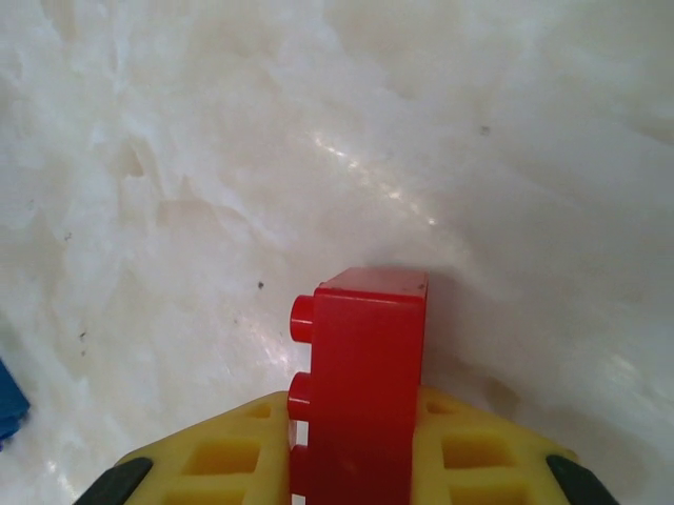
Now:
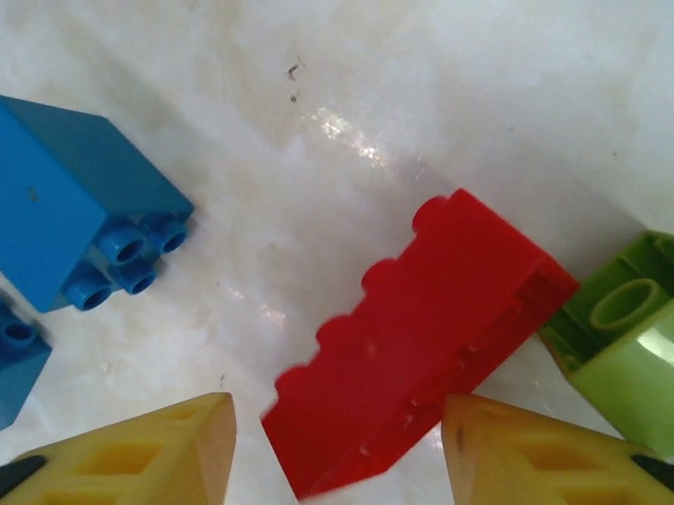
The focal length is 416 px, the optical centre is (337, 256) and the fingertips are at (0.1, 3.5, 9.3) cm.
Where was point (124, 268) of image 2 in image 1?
out of view
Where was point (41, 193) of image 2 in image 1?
out of view
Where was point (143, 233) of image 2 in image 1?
out of view
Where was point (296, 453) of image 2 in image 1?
out of view
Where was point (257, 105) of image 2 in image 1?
[65, 351]
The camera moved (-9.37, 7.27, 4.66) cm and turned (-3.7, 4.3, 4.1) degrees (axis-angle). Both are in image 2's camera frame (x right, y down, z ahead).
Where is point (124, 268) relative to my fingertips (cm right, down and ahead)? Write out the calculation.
Same point in image 1: out of view, so can't triangulate
Depth ≈ 10.2 cm
Right of the camera = (x - centre x) × depth / focal length = (124 - 337) × 10.2 / 416 = -5.2 cm
Down from the camera = (y - centre y) × depth / focal length = (268 - 256) × 10.2 / 416 = 0.3 cm
Offset = (right, down, depth) - fingertips = (-5.2, 0.3, 10.2) - (0.1, 3.5, 9.3) = (-5.3, -3.2, 0.9) cm
Between the fingers? no
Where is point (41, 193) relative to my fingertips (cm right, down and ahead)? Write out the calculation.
Same point in image 1: out of view, so can't triangulate
Depth ≈ 8.8 cm
Right of the camera = (x - centre x) × depth / focal length = (41 - 337) × 8.8 / 416 = -6.3 cm
Down from the camera = (y - centre y) × depth / focal length = (193 - 256) × 8.8 / 416 = -1.3 cm
Offset = (right, down, depth) - fingertips = (-6.3, -1.3, 8.8) - (0.1, 3.5, 9.3) = (-6.4, -4.8, -0.5) cm
Between the fingers? no
